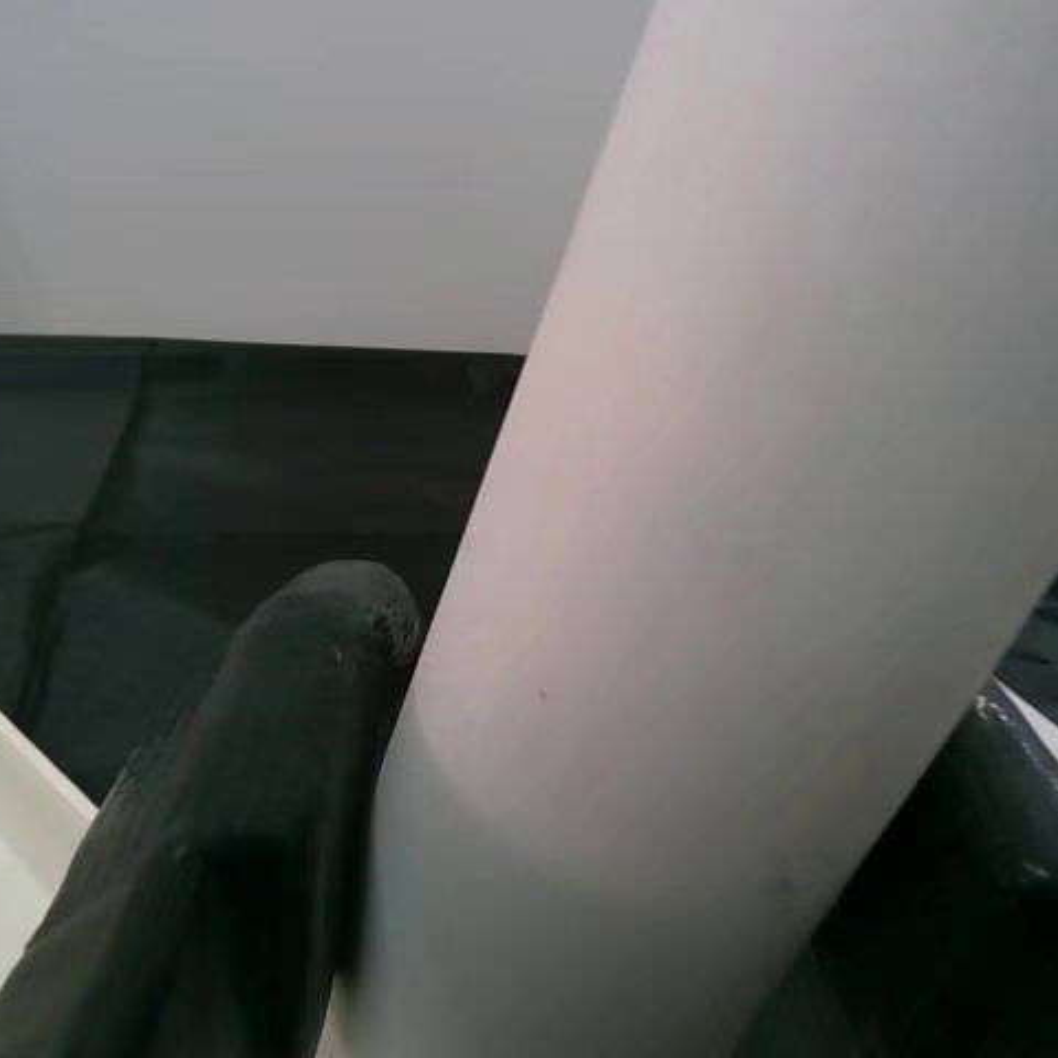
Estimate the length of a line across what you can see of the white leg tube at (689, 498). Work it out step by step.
True span: about 3.7 cm
Edge pixels: (505, 432), (1021, 617)
Span in the image = sqrt((1021 - 505)^2 + (617 - 432)^2) = 548 px
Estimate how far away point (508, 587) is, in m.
0.059
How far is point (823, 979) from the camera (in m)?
0.062
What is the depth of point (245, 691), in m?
0.064
